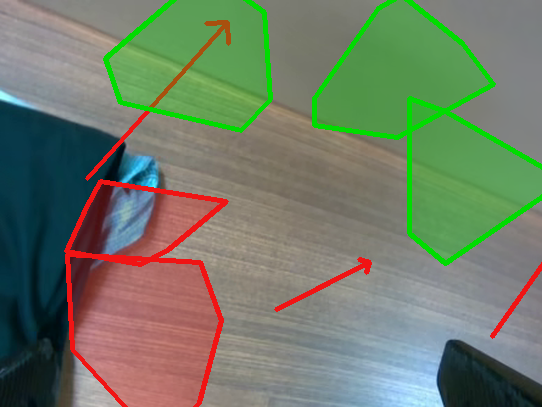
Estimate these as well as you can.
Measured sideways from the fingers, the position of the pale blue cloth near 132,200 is 9.5 cm to the left.
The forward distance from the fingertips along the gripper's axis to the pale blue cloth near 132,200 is 21.9 cm.
